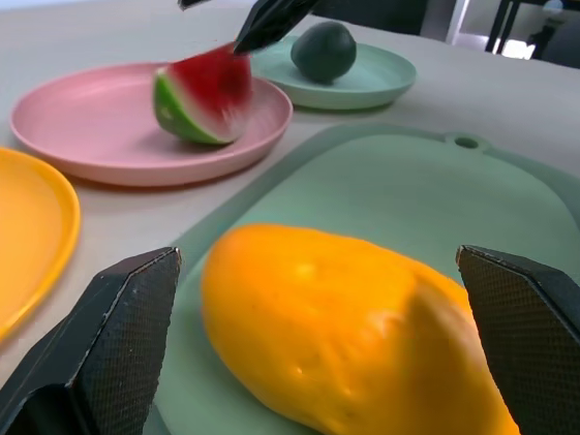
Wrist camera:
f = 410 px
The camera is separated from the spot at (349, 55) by 38.2 cm.
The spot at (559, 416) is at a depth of 6.5 cm.
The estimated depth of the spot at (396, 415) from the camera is 9.2 cm.
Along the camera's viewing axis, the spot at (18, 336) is 15.7 cm out.
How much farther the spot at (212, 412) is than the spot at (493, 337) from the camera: 4.8 cm.
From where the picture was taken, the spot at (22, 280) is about 17.3 cm away.
